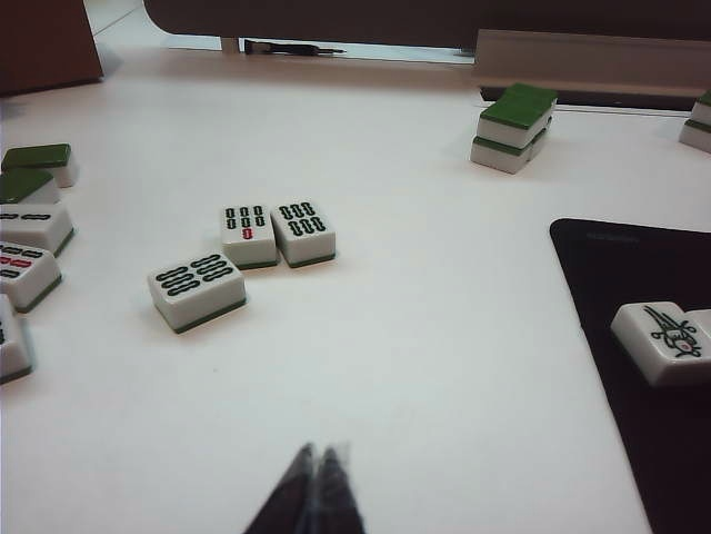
1. How far back from the lens is the point at (690, 368)?
Relative to the camera, the point at (690, 368) sits at a depth of 24.8 cm.
2. Please tell me the depth of the point at (387, 392) as seen from the camera.
The depth of the point at (387, 392) is 25.1 cm.
3. Is the point at (218, 492) or the point at (432, 388) the nearer one?
Of the point at (218, 492) and the point at (432, 388), nearest the camera position is the point at (218, 492).
4. Out of the point at (414, 164) and the point at (570, 327), which is closer in?
Looking at the point at (414, 164) and the point at (570, 327), the camera sits closer to the point at (570, 327).
5. In the actual world, the point at (656, 517) is how far from the point at (570, 327)?
Taking depth into account, the point at (656, 517) and the point at (570, 327) are 11.1 cm apart.
